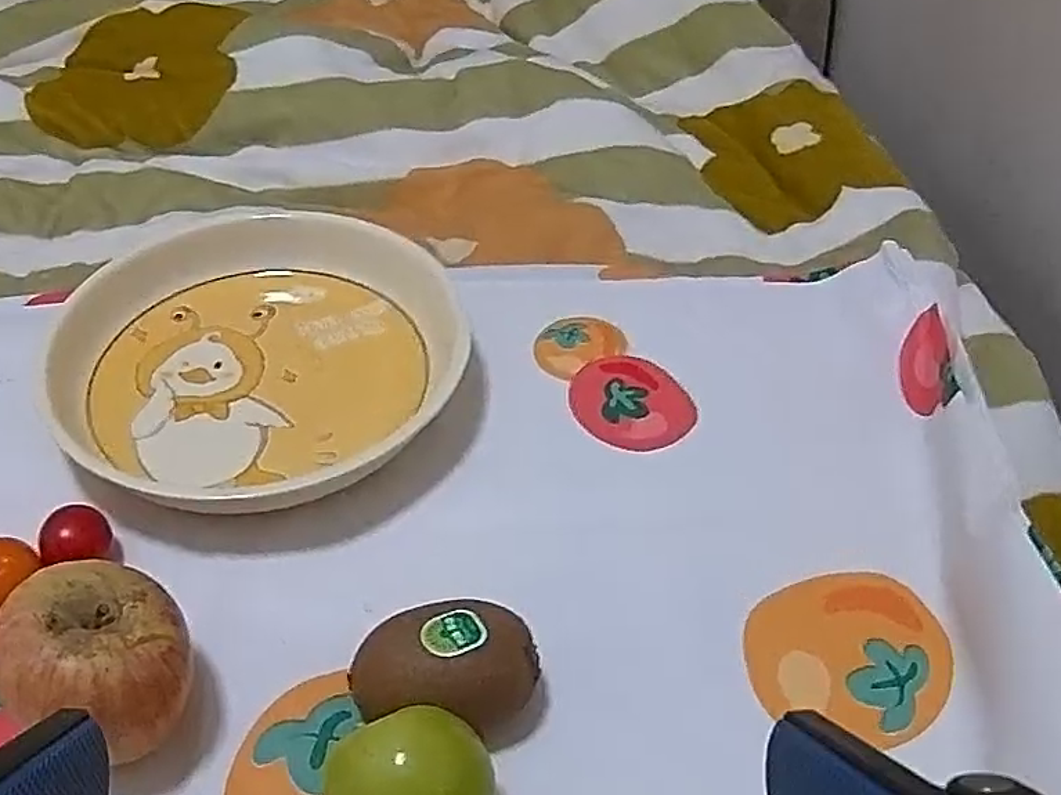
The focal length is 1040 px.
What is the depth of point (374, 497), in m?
0.439
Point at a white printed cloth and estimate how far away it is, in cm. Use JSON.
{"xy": [692, 539], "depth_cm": 41.9}
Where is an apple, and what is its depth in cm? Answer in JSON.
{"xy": [90, 657], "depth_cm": 31.5}
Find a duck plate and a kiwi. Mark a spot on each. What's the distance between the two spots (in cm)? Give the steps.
Duck plate: at (259, 380), depth: about 48.1 cm
Kiwi: at (446, 664), depth: about 33.9 cm
Gap across the image: about 13.7 cm
Depth gap = 48.1 - 33.9 = 14.2 cm
Total distance = sqrt(gap across the image^2 + depth gap^2) = sqrt(13.7^2 + 14.2^2) = 19.7 cm
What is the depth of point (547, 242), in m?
0.839
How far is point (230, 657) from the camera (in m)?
0.385
